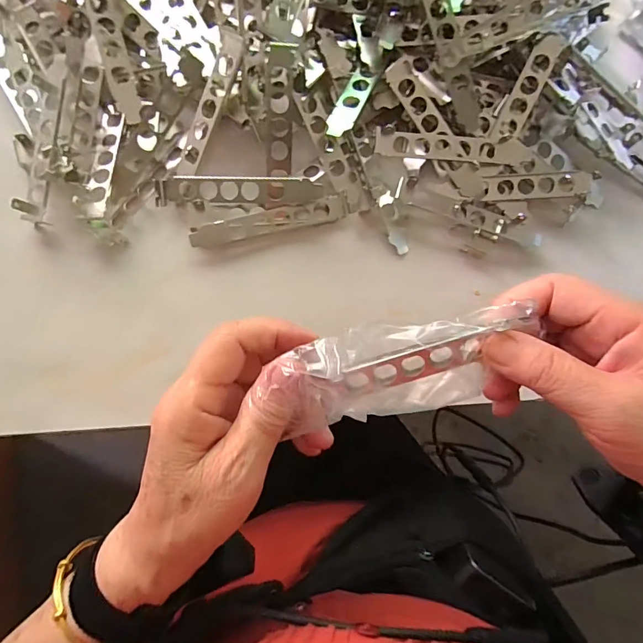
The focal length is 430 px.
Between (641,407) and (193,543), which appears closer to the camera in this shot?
(641,407)

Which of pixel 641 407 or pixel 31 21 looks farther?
pixel 31 21

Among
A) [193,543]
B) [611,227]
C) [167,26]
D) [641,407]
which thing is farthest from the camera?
[611,227]

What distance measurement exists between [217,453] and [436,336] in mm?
125

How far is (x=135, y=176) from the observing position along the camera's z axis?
1.068ft

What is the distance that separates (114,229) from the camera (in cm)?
32.0

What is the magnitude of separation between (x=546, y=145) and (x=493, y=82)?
67mm

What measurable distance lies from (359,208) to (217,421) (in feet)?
0.676

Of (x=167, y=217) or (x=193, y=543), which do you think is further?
(x=167, y=217)

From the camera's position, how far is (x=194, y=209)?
1.064 feet

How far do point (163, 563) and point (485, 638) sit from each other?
0.620ft

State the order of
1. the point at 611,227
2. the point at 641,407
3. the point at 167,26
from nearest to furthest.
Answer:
1. the point at 641,407
2. the point at 167,26
3. the point at 611,227

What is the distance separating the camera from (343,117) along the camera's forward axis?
296 millimetres

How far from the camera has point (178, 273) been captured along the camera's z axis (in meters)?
0.324

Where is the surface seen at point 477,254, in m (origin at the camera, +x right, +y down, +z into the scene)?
(0.122, -0.052, 0.336)

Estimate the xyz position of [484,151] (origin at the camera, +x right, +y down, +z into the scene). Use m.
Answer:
(0.125, -0.130, 0.328)

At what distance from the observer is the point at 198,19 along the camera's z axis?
12.29 inches

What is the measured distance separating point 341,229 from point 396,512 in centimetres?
23.0

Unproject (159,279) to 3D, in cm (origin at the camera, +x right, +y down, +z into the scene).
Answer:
(-12.2, -3.2, 32.3)

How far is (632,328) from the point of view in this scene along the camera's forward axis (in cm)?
20.2

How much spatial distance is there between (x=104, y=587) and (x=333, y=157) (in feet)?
1.019

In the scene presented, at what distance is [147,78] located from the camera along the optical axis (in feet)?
1.070

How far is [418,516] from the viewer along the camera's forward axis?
1.104 ft
